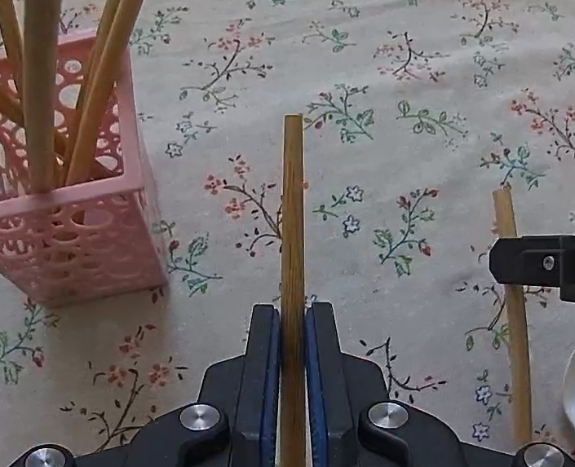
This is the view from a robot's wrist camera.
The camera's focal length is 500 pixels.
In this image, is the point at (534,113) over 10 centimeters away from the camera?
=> Yes
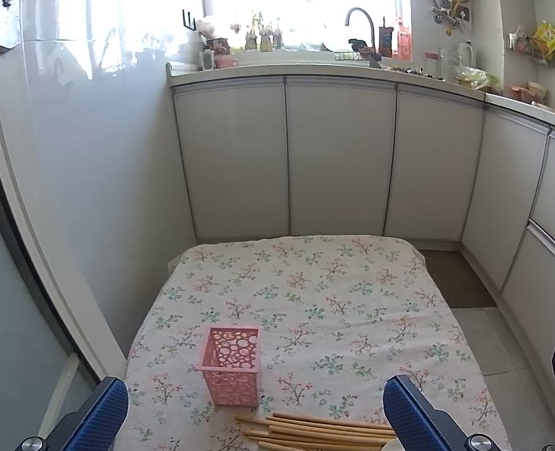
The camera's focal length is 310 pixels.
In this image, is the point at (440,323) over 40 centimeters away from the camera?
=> Yes
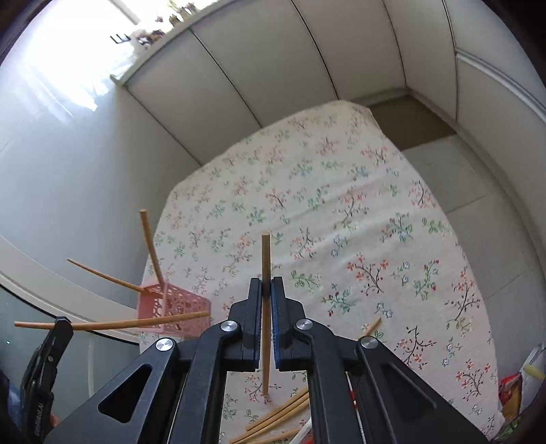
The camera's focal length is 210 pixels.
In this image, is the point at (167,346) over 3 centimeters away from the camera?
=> Yes
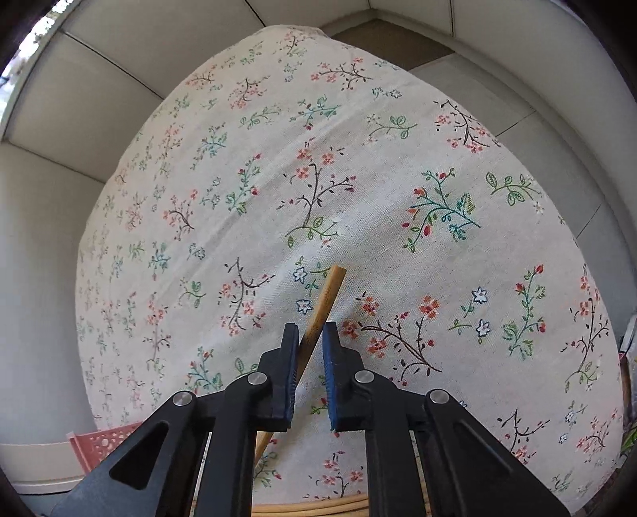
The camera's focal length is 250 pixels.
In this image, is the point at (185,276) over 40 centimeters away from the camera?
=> No
